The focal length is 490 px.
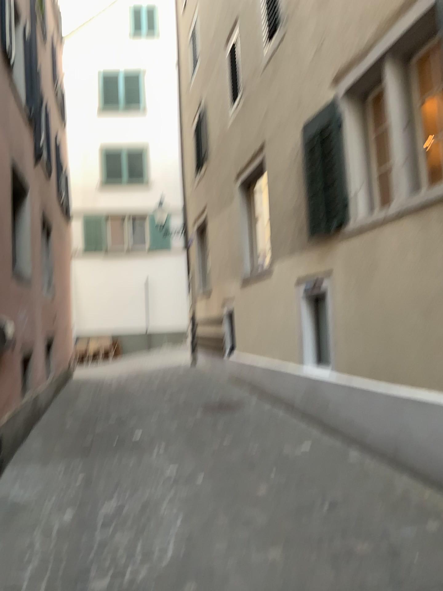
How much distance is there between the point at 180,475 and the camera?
442cm

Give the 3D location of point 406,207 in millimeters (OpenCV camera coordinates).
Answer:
(1594, -746, 4297)

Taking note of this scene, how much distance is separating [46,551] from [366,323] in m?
3.39

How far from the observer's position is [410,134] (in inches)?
177

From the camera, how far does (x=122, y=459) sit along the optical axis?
16.3 feet

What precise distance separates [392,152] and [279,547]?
11.4 feet

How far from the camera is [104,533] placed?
3.38 metres

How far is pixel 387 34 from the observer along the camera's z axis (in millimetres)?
4324

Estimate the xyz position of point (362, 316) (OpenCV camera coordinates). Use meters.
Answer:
(1.41, 0.23, 5.00)

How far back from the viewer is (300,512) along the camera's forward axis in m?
3.51

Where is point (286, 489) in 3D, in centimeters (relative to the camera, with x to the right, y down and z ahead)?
(51, 156, 395)

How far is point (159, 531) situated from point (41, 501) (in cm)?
117

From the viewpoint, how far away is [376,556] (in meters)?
2.89

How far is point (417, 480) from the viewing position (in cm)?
403

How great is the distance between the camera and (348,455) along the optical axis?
4.74m
